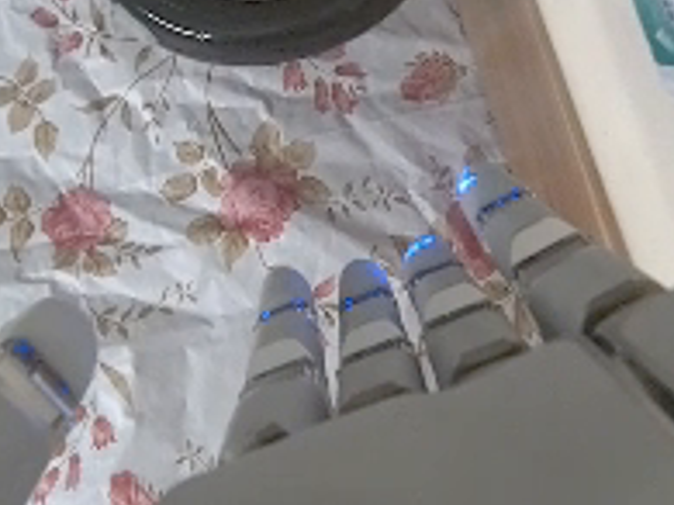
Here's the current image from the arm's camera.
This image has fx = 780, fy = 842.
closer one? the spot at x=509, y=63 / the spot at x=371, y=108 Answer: the spot at x=509, y=63
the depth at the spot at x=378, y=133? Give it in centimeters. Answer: 55.3 cm
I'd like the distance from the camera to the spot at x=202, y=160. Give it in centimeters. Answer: 54.6 cm
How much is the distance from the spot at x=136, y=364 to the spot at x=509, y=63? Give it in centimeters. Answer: 30.3 cm
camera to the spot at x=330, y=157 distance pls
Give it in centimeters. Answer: 54.7 cm
